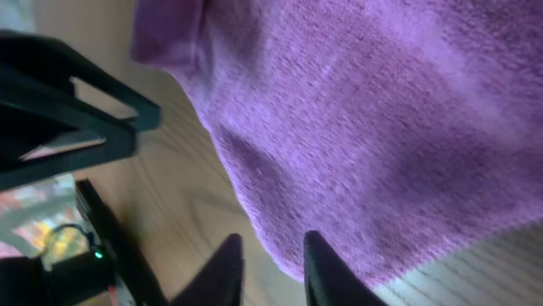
The distance from the camera to the point at column 225, row 202 is 8.2 inches.
Measured from the camera, the farther of the point at column 430, row 189 and the point at column 259, row 66 is the point at column 259, row 66.
In terms of distance to the camera, between the point at column 354, row 31 and the point at column 438, row 64 the larger belongs to the point at column 354, row 31.
Judging by eye, the point at column 355, row 229 is 5.3 inches from the camera.
